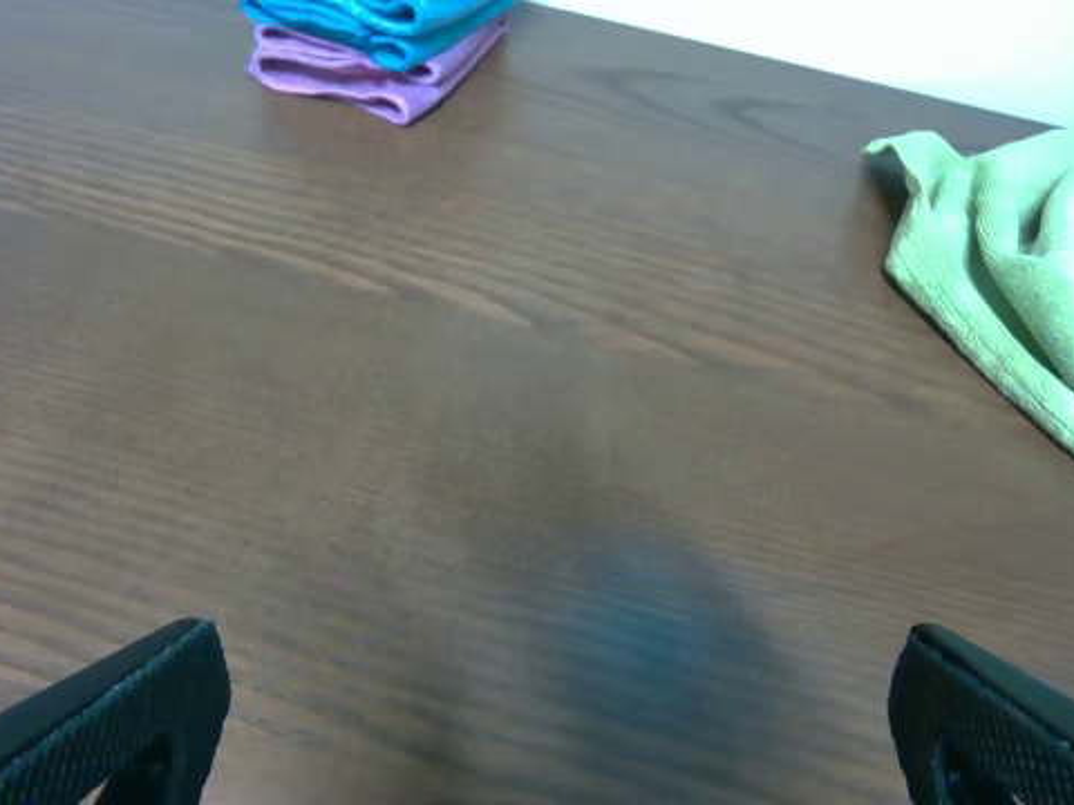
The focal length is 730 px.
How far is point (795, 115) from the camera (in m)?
0.498
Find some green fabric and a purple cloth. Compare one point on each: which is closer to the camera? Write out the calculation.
Green fabric: pixel (1023, 264), depth ≈ 33.7 cm
Purple cloth: pixel (303, 65), depth ≈ 40.7 cm
Depths: 33.7 < 40.7
Closer: green fabric
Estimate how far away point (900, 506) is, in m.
0.286
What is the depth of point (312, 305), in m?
0.308
